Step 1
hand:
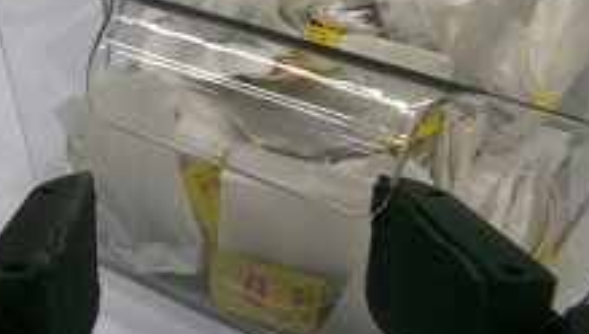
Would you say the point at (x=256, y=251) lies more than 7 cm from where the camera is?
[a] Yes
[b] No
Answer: a
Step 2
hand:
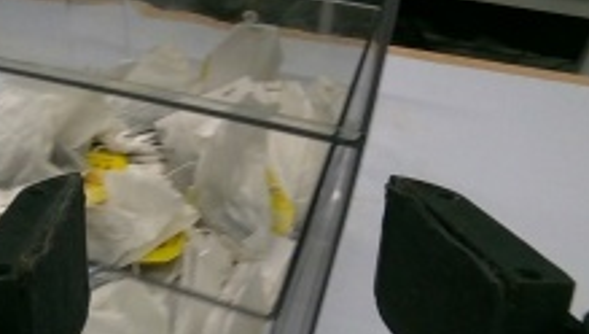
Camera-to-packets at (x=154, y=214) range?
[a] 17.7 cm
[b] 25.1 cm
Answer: a
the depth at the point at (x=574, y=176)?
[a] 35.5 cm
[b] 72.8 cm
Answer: a
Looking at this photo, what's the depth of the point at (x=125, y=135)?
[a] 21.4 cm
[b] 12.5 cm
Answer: a
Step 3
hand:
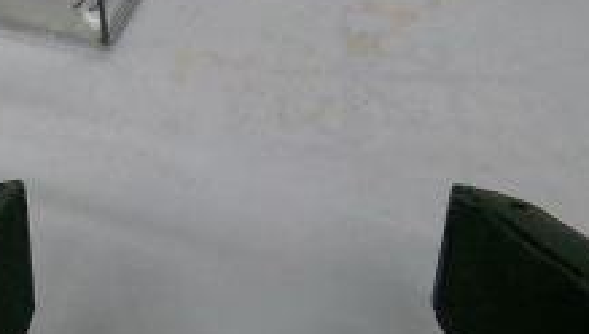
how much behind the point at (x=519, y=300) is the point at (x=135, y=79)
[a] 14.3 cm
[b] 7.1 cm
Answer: b
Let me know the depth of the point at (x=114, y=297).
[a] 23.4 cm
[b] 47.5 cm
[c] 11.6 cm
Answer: c
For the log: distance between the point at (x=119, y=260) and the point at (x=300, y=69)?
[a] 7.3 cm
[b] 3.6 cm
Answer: a
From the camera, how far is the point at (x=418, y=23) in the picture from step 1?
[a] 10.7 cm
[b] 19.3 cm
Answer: b
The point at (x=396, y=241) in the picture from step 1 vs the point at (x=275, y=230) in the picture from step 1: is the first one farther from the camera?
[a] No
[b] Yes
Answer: a
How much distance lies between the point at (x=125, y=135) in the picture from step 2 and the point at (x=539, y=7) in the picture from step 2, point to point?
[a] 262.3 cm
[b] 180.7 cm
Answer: b
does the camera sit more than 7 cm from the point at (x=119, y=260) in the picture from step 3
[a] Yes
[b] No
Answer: a
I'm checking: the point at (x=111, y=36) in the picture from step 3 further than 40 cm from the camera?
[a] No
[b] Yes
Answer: a
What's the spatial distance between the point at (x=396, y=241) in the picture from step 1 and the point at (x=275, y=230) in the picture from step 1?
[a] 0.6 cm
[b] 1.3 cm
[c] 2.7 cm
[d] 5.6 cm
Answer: d
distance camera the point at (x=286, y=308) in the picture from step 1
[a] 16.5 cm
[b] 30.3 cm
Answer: a
